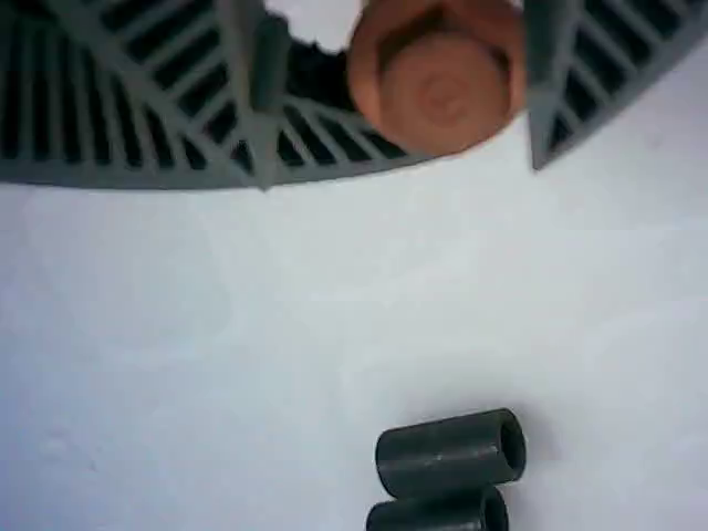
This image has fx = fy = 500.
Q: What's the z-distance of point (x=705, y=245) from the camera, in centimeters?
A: Estimated at 30.1 centimeters.
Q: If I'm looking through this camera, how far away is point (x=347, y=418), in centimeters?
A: Roughly 21.3 centimeters.
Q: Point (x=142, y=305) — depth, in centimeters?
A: Estimated at 20.4 centimeters.
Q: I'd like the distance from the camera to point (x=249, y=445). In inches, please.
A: Maybe 7.8 inches.
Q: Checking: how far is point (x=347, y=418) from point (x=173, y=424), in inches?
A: Somewhere around 2.8 inches.
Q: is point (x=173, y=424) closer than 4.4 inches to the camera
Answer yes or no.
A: no
